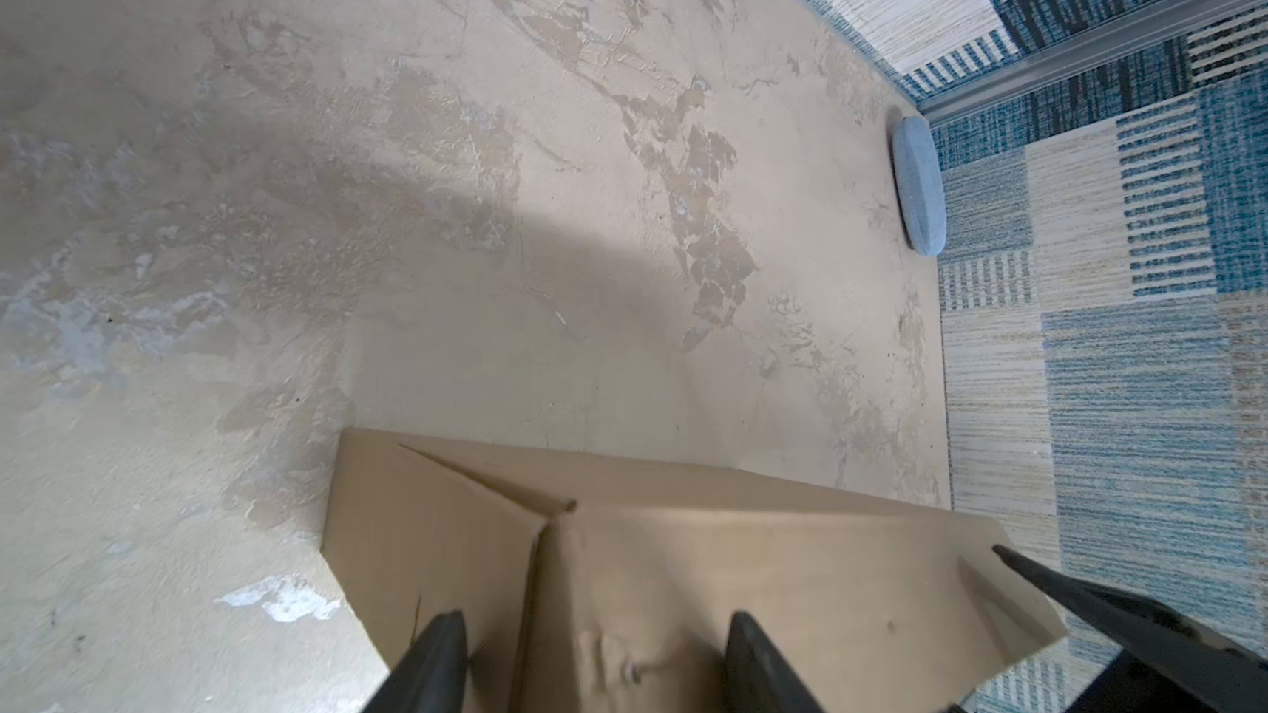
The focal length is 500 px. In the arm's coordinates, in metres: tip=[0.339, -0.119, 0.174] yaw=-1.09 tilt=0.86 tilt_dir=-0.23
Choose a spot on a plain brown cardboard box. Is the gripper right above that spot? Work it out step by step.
Plain brown cardboard box: pixel (678, 581)
Spot straight below the gripper: (585, 643)
Offset right in the image ~ 0.014 m
Offset up in the image ~ 0.010 m
Image right, in the arm's axes = (cos(yaw), sin(yaw)) = (cos(-1.09), sin(-1.09)) = (0.462, -0.887)
Image up, in the arm's axes = (-sin(yaw), cos(yaw)) = (0.887, 0.462)
Move = offset right * image right + offset up * image up = 0.014 * (0.462, -0.887) + 0.010 * (0.887, 0.462) = (0.015, -0.008) m
Target = tip + move = (0.339, -0.119) + (0.015, -0.008) = (0.354, -0.127) m
Distance to move = sqrt(0.015**2 + (-0.008)**2) = 0.017 m
Lined up (within 0.02 m)? 0.017 < 0.02, so yes
